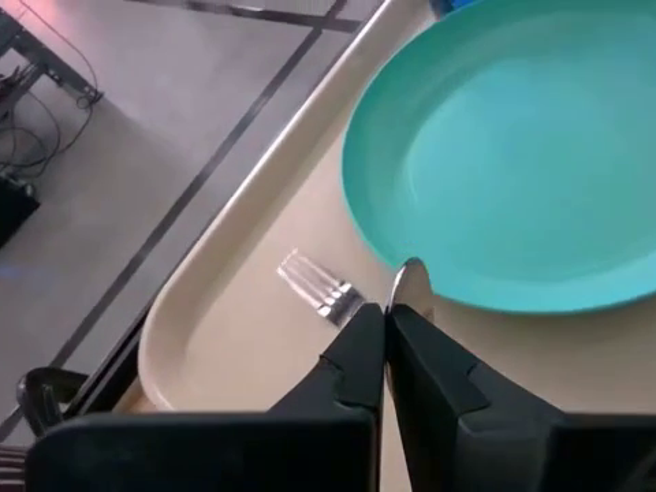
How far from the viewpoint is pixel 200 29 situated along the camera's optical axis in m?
2.570

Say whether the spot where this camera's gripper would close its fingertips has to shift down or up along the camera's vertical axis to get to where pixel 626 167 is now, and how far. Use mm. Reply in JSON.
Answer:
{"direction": "up", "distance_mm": 66}

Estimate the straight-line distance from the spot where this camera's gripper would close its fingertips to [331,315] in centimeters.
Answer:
19.3

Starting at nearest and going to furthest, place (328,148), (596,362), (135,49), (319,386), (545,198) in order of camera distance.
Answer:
(319,386) → (596,362) → (545,198) → (328,148) → (135,49)

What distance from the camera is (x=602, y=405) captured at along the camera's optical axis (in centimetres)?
20.7

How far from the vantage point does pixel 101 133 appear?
8.202 ft

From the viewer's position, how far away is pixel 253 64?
2154 millimetres

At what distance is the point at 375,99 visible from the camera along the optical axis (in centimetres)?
32.6

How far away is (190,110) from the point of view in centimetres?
221.6

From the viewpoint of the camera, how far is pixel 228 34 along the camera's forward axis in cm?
240.2

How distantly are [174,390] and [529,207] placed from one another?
0.892 feet

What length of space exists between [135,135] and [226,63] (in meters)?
0.594

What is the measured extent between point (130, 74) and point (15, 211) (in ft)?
3.276

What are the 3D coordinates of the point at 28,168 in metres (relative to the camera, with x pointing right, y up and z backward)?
(-1.700, 0.438, -2.607)

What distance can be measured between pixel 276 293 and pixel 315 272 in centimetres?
3.3

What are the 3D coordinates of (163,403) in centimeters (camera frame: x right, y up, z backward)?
(-11.5, -11.1, -31.5)

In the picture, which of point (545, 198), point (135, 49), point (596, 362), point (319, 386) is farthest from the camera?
point (135, 49)

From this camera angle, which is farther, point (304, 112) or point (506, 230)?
point (304, 112)

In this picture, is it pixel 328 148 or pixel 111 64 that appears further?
pixel 111 64

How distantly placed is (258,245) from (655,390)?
272mm

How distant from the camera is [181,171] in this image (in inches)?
79.12

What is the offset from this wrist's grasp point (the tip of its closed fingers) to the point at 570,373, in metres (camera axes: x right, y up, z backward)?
(0.108, -0.046, -0.111)

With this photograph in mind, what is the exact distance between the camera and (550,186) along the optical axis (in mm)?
262

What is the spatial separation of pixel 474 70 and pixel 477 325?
192 mm

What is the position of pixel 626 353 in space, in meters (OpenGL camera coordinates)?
(0.151, -0.054, -0.212)

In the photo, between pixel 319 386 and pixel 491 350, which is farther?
pixel 491 350

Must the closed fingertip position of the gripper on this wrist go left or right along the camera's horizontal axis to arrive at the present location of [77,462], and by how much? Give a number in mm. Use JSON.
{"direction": "left", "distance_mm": 37}
